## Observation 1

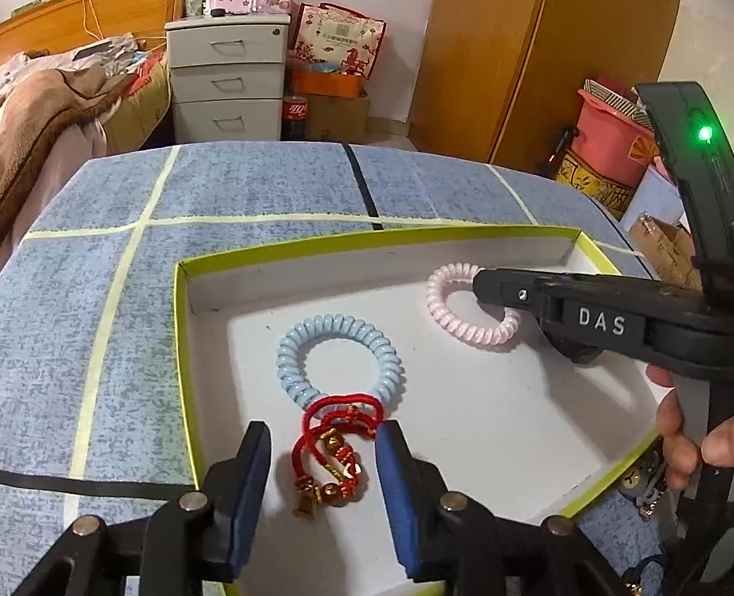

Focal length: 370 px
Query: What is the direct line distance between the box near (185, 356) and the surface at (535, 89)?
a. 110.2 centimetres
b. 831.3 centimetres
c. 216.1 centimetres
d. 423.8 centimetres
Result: a
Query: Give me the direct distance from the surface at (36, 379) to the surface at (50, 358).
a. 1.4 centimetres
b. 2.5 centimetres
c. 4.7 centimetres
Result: a
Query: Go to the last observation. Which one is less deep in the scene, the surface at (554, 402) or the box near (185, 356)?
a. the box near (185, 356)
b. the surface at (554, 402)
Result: a
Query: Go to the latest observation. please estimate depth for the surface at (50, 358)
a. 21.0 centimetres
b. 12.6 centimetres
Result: b
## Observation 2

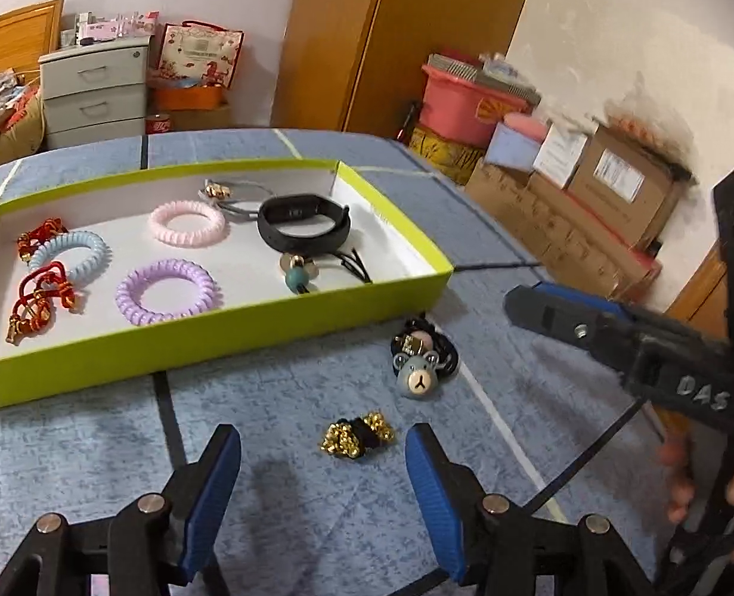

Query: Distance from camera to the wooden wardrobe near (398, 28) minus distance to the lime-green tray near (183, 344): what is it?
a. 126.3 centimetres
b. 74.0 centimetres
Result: b
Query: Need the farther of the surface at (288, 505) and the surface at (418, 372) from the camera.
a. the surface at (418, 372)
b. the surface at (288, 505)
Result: a
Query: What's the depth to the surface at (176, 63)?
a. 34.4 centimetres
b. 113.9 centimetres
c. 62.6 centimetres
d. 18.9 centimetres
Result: b
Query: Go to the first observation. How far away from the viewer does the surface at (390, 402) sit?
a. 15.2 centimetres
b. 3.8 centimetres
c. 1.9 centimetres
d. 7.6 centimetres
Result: a
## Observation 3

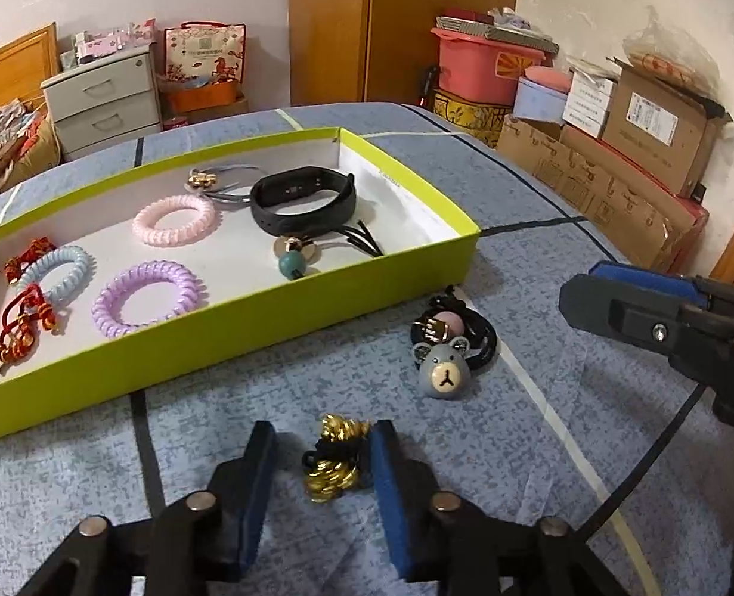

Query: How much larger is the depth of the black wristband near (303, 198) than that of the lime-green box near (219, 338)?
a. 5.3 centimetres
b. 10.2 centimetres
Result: b
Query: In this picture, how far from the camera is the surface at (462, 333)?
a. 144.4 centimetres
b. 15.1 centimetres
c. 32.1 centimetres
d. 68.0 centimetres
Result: b
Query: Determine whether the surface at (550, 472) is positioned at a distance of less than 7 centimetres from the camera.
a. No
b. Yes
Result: a
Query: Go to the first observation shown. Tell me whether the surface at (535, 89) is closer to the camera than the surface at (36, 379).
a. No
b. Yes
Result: a
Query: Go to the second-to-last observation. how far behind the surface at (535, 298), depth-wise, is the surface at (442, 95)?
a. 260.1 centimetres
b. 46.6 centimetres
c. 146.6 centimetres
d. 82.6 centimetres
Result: d
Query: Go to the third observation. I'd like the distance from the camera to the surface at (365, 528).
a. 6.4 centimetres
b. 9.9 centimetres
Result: b
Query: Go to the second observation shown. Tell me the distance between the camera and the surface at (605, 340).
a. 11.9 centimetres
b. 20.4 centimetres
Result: a
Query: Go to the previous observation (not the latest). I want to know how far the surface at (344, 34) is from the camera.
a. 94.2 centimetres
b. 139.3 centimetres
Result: a
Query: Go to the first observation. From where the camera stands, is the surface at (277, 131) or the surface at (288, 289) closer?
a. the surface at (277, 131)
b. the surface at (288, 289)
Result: b
